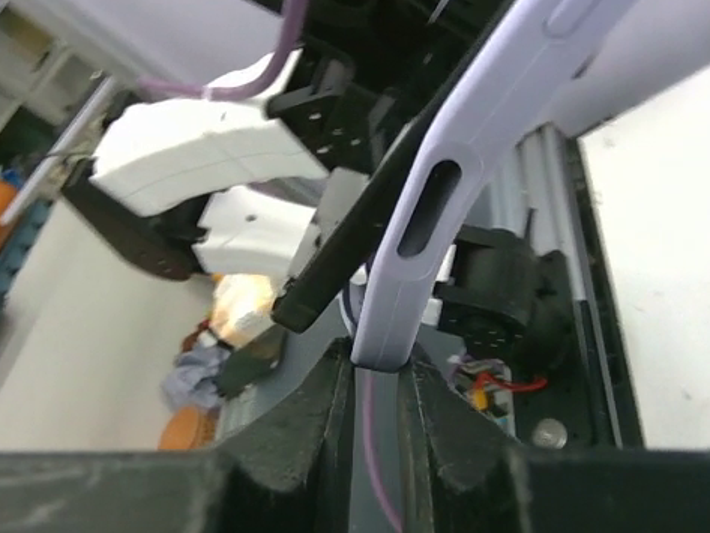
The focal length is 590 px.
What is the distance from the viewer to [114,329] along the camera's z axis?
2.470 meters

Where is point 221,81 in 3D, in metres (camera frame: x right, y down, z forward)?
(-0.078, -0.109, 0.355)

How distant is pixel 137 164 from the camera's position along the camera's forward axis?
0.390 metres

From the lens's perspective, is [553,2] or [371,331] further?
[371,331]

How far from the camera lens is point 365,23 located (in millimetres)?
241

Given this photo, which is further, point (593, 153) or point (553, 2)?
point (593, 153)

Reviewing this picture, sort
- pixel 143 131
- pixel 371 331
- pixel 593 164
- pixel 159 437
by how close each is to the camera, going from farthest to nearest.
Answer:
pixel 159 437 > pixel 593 164 > pixel 143 131 > pixel 371 331

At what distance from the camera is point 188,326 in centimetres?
273.5

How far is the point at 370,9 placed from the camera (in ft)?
0.765

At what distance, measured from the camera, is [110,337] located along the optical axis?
8.008 feet

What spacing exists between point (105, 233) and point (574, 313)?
15.25 inches

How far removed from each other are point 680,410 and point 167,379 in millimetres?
2359

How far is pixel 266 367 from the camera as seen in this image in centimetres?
84.8

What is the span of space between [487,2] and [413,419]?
91 mm

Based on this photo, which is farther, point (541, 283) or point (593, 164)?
point (593, 164)

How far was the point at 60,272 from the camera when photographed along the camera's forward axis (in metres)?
2.417

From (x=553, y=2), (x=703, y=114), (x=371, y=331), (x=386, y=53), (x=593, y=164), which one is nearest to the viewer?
(x=553, y=2)

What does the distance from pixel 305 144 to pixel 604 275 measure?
1.098 ft

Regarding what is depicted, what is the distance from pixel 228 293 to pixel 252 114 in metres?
0.621

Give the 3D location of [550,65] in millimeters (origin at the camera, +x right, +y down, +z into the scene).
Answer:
(25, -25, 74)

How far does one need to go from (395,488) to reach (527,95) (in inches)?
21.59

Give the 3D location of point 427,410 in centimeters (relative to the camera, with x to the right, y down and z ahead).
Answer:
(1.2, 2.3, 9.5)

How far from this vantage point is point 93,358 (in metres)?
2.358
